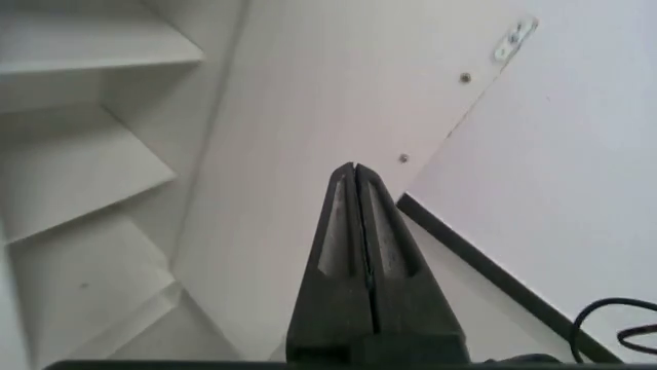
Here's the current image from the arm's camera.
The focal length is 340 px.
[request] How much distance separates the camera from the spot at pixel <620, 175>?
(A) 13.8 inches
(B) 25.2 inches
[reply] B
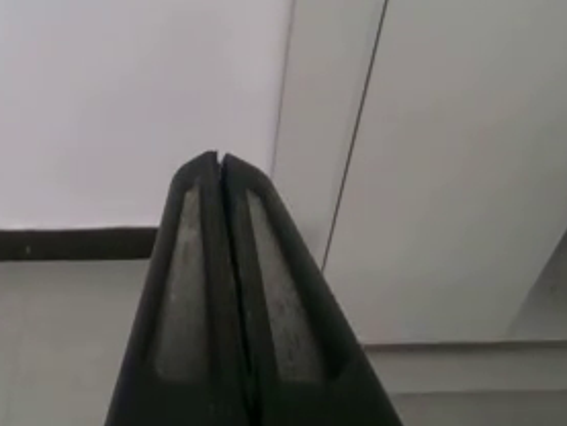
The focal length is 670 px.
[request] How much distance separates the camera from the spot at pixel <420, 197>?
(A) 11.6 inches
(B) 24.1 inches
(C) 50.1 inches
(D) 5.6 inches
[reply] B
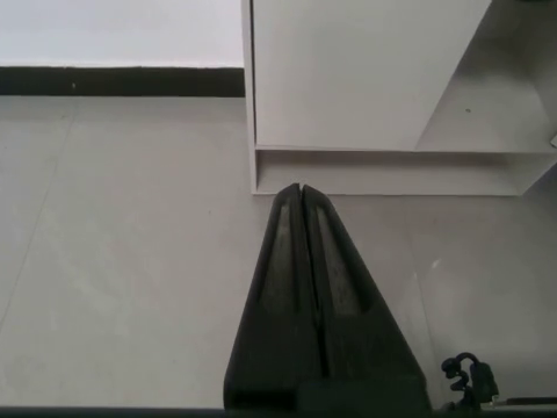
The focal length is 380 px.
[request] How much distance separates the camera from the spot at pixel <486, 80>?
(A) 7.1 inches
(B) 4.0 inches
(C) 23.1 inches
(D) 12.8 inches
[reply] C
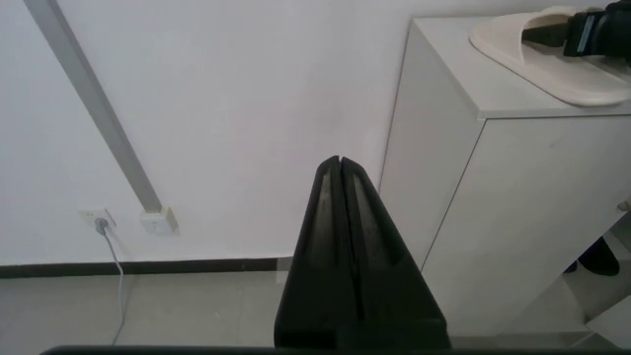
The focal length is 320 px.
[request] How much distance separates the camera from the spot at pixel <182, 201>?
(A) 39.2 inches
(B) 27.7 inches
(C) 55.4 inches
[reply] B
